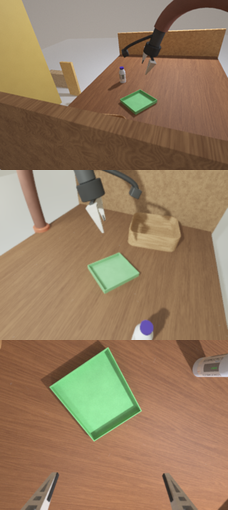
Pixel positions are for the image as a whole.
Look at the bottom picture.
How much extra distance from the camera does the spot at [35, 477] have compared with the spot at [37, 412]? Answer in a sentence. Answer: Depth difference is 6.3 centimetres.
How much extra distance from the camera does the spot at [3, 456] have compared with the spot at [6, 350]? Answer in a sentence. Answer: Depth difference is 7.5 centimetres.
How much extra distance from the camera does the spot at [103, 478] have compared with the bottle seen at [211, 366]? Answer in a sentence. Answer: Depth difference is 13.2 centimetres.
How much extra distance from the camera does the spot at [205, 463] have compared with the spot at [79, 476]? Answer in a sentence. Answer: Depth difference is 8.2 centimetres.
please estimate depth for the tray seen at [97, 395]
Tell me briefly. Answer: About 30.0 centimetres.
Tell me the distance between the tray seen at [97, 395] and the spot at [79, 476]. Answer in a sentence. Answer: My estimate is 25.5 centimetres.
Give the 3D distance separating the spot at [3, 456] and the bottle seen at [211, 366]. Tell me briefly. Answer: About 54.2 centimetres, straight-line.
